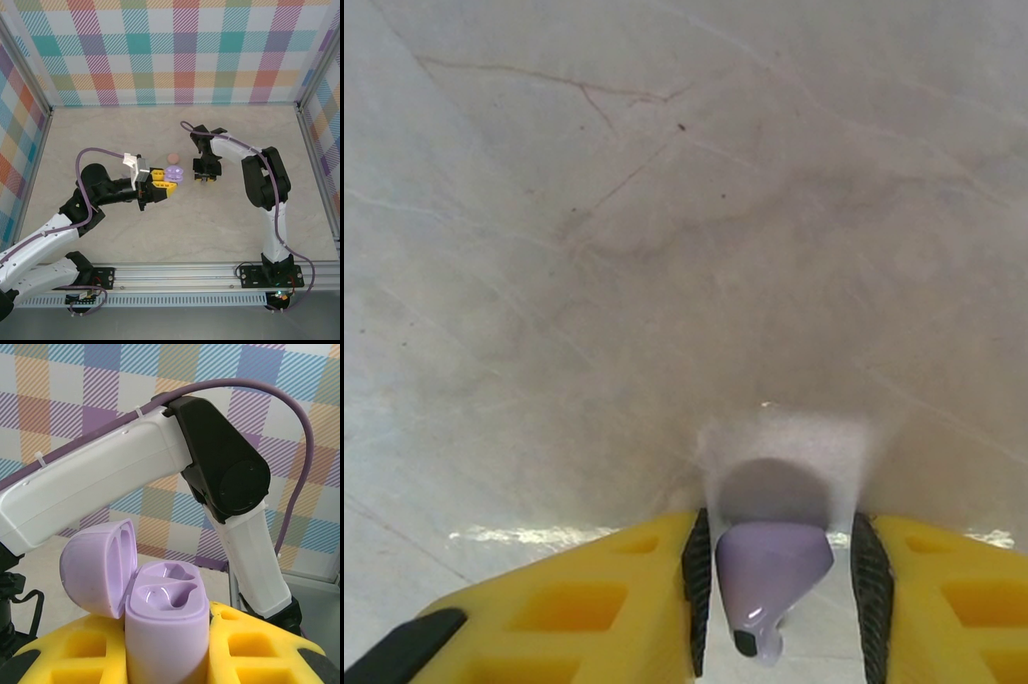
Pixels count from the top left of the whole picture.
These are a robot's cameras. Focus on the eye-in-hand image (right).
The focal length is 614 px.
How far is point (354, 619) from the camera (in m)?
0.111
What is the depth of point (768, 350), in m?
0.078
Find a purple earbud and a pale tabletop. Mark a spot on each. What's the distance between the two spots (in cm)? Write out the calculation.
Purple earbud: pixel (767, 567), depth ≈ 8.5 cm
Pale tabletop: pixel (749, 170), depth ≈ 6.8 cm
Gap across the image ≈ 5.1 cm
Depth gap = 8.5 - 6.8 = 1.7 cm
Total distance = sqrt(gap across the image^2 + depth gap^2) = sqrt(5.1^2 + 1.7^2) = 5.4 cm
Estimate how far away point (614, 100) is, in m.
0.065
